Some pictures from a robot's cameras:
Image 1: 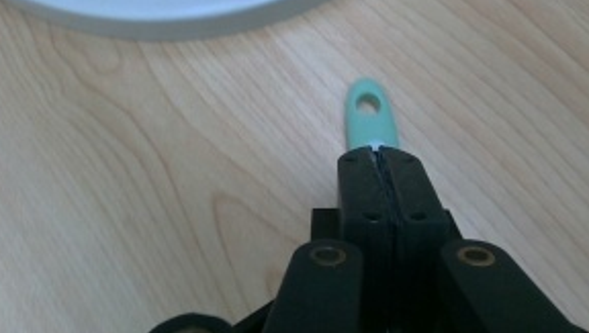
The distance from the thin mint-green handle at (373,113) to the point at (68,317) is 0.107m.
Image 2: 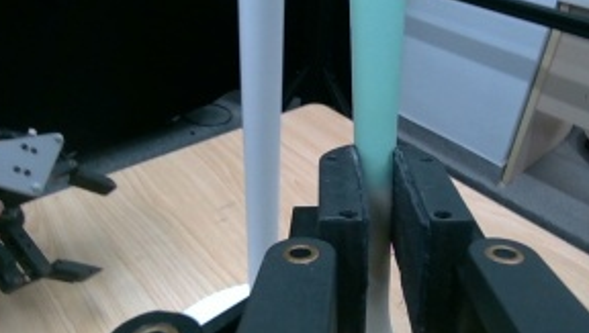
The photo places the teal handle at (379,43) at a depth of 0.084m.
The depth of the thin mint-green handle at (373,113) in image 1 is 0.140m.
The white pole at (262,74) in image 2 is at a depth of 0.199m.
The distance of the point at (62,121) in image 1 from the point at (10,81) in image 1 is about 0.022m.
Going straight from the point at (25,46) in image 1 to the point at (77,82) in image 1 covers 0.022m.
